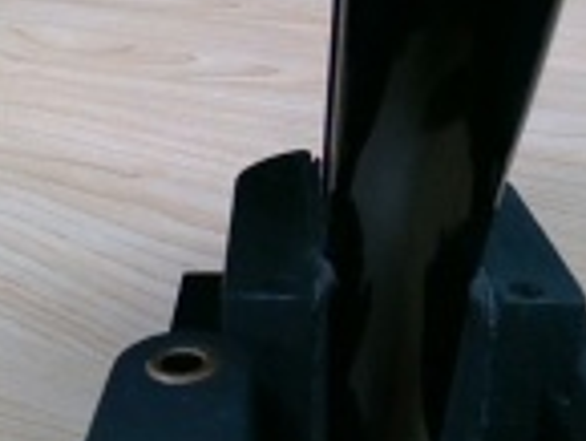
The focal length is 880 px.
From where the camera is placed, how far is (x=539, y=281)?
80 millimetres

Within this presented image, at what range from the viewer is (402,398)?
85mm

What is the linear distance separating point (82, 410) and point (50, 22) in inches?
12.39

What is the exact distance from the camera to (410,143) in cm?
6.9

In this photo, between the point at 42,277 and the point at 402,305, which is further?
the point at 42,277

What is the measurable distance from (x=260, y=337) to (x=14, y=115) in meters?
0.358

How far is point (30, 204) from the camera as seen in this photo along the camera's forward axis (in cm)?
34.1

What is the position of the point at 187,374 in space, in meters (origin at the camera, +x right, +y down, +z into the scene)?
(-0.009, 0.013, 0.074)

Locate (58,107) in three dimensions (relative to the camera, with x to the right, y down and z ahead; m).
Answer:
(-0.109, -0.053, 0.406)

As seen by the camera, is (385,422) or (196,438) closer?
(196,438)

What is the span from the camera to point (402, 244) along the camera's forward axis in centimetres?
7.5

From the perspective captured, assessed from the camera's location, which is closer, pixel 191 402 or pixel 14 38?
pixel 191 402

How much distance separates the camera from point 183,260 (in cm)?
29.5

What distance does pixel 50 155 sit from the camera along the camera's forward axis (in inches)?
14.59

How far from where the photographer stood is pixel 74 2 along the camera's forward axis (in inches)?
20.65

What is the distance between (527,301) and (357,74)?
0.082 ft

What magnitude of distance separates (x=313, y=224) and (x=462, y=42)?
3.3 centimetres

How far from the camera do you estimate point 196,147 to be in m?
0.357

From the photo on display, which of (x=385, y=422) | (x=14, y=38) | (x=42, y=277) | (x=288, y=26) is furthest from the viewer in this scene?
(x=14, y=38)

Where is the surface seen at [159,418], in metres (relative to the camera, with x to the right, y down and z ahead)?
(-0.010, 0.015, 0.066)

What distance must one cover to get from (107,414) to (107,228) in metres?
0.258

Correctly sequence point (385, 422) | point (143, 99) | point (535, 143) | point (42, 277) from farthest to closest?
1. point (143, 99)
2. point (535, 143)
3. point (42, 277)
4. point (385, 422)
